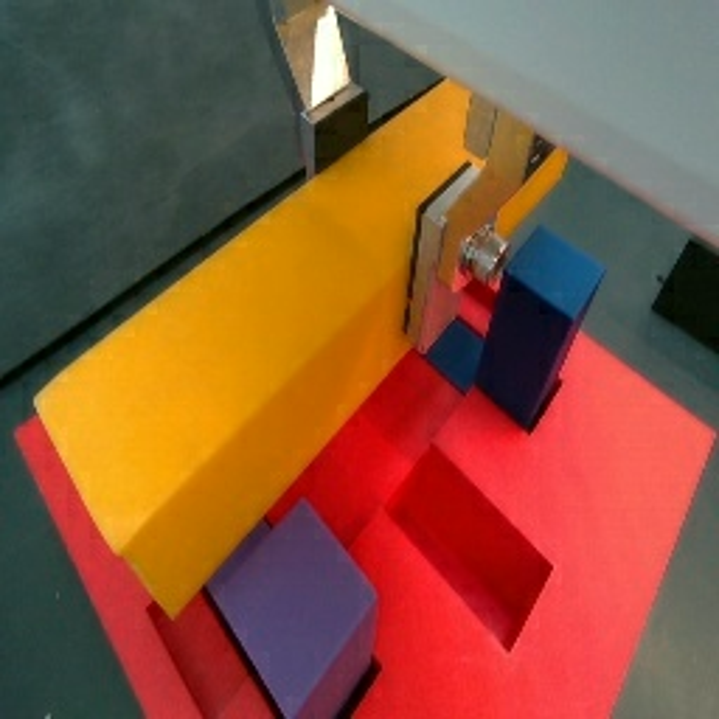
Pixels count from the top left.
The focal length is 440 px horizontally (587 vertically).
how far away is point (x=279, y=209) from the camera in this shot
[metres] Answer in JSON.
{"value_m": 0.125}
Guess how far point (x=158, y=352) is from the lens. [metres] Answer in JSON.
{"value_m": 0.101}
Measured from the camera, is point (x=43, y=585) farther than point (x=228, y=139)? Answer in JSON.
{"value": false}
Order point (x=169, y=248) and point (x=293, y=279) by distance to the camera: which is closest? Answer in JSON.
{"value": "point (x=293, y=279)"}
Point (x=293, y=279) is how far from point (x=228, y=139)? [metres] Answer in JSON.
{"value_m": 0.279}
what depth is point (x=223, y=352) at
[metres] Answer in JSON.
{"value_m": 0.102}
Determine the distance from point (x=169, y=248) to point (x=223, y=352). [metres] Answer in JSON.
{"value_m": 0.257}
